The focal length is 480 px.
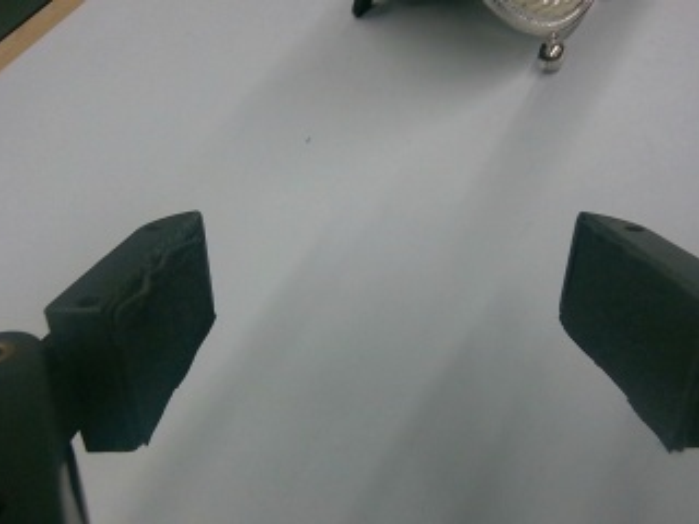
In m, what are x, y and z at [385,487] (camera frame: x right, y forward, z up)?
(0.010, 0.135, -0.065)

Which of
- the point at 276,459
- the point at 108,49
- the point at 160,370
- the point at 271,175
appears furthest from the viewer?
the point at 108,49

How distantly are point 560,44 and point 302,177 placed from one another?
126mm

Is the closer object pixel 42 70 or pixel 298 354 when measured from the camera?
pixel 298 354

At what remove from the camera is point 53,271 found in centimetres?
21.8

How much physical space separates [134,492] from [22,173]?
201mm

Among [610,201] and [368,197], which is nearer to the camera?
[610,201]

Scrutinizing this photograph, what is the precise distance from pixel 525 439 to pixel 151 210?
18.4cm

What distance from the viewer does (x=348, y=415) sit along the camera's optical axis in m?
0.149

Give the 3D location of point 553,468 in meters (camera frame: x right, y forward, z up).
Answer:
(0.055, 0.127, -0.056)

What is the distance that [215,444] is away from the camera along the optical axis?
0.155 meters

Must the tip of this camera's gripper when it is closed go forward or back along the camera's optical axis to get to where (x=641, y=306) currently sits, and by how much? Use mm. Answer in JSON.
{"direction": "back", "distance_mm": 33}

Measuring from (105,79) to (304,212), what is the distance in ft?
0.616

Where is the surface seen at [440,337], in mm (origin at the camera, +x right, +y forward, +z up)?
(30, 154, -25)

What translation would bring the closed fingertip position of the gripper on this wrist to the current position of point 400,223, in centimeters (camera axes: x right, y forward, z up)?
(1.3, 7.5, 1.0)

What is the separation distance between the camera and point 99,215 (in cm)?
23.0

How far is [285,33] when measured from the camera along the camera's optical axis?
0.271m

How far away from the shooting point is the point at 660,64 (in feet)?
0.624

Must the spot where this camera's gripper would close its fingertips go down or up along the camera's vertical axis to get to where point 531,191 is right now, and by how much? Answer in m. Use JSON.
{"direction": "up", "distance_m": 0.022}

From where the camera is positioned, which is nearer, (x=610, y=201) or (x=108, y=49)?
(x=610, y=201)

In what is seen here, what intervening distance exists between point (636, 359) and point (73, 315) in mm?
88

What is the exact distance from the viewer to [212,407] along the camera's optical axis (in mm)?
162

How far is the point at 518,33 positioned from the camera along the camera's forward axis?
0.729ft

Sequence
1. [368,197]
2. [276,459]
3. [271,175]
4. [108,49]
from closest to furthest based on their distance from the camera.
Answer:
[276,459]
[368,197]
[271,175]
[108,49]

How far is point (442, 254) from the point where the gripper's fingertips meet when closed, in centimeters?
6.8

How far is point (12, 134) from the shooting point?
29.0 cm

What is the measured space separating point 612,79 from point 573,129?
0.104ft
